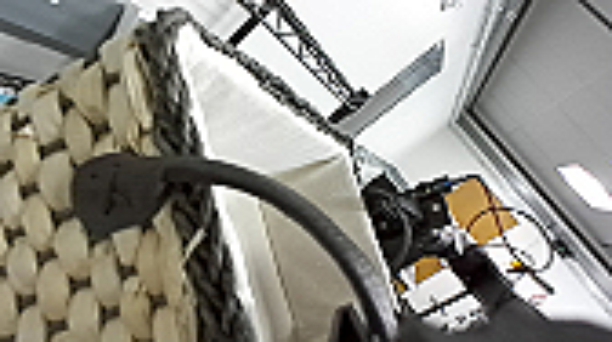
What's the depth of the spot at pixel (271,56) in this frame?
The spot at pixel (271,56) sits about 1.05 m away.

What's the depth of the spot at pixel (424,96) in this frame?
The spot at pixel (424,96) sits about 2.39 m away.

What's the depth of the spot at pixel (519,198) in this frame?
The spot at pixel (519,198) sits about 3.75 m away.

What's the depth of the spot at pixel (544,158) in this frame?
The spot at pixel (544,158) sits about 3.23 m away.

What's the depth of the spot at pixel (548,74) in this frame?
The spot at pixel (548,74) sits about 2.32 m away.

